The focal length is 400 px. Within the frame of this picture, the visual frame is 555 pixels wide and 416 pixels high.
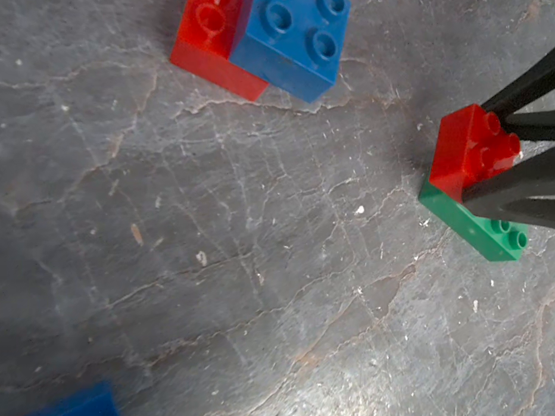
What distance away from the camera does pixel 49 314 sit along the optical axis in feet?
0.45

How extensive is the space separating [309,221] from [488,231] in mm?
94

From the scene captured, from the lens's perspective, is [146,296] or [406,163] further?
[406,163]

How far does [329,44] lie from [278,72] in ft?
0.06

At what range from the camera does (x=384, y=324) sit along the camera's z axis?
0.18 m

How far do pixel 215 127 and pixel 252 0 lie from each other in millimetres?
45

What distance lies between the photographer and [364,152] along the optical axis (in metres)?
0.19

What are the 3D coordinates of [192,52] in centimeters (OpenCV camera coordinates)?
(-2.6, -4.8, 14.9)

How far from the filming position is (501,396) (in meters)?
0.20

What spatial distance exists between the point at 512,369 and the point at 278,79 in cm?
19.7

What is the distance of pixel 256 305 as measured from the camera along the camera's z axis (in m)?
0.16

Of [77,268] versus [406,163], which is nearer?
[77,268]

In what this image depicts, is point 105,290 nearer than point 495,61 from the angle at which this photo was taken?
Yes

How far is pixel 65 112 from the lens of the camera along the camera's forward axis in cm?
14.6

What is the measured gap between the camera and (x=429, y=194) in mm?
188

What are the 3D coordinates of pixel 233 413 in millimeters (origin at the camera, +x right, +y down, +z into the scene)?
(-15, 71, 148)

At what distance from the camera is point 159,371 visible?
14.3 centimetres

